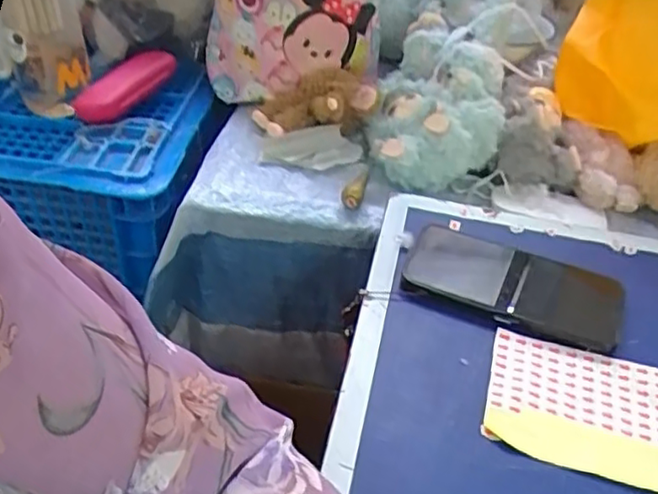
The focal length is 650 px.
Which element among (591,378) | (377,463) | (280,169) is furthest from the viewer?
(280,169)

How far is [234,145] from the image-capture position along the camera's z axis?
0.673m

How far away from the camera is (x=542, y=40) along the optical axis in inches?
29.63

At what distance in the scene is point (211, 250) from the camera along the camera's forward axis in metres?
0.643

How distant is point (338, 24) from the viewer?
0.672 meters

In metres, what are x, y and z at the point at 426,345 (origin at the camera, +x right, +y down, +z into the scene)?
(0.071, 0.072, 0.473)

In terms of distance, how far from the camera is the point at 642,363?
468mm

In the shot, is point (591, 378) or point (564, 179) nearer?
point (591, 378)

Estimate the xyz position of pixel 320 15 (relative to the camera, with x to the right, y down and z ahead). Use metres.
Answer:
(-0.009, -0.240, 0.671)

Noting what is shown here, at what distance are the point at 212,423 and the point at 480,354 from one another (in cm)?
22.9

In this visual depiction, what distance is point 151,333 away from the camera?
302 millimetres

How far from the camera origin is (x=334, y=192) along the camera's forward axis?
632 millimetres

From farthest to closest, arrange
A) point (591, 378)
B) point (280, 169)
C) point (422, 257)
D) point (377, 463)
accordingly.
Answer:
point (280, 169), point (422, 257), point (591, 378), point (377, 463)

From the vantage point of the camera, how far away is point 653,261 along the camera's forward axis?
560 millimetres

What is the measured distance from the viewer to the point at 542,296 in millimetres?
497

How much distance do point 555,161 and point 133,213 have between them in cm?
42.7

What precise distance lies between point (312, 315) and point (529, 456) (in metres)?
0.308

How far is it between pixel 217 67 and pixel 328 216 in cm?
24.3

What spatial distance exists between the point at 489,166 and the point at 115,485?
0.489 meters

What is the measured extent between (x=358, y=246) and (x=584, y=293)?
0.205 m

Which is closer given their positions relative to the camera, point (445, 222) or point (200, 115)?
point (445, 222)

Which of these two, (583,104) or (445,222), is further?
(583,104)

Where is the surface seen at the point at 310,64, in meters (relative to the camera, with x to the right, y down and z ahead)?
(-0.020, -0.194, 0.688)
